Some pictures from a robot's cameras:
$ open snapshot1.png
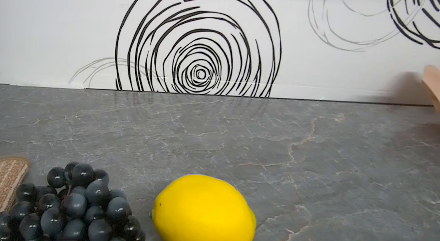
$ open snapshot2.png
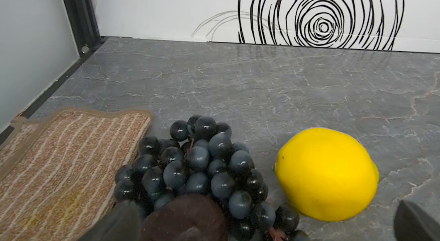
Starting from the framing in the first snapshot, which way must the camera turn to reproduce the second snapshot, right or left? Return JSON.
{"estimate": "left"}
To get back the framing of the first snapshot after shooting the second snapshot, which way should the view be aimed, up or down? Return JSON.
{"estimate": "up"}
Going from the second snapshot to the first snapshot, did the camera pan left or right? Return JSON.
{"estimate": "right"}
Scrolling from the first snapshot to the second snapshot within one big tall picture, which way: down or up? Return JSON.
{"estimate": "down"}
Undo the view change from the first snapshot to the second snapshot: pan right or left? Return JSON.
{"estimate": "right"}
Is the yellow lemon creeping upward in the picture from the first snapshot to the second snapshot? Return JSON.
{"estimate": "yes"}
